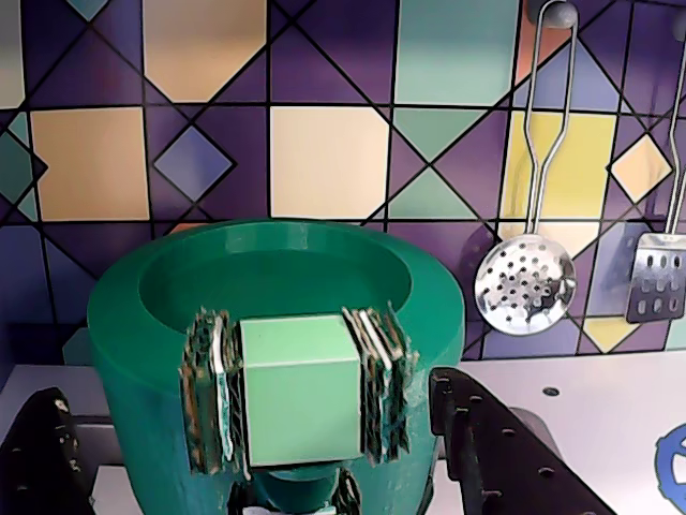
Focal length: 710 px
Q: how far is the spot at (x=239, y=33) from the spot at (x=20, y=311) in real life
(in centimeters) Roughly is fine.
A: Roughly 18cm
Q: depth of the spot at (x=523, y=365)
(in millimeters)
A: Roughly 389mm
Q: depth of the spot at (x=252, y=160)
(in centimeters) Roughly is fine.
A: Roughly 32cm
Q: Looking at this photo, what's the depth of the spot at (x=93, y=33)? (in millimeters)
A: Roughly 294mm
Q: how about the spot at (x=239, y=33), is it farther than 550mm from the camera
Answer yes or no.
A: No
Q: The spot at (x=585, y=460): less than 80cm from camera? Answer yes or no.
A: Yes
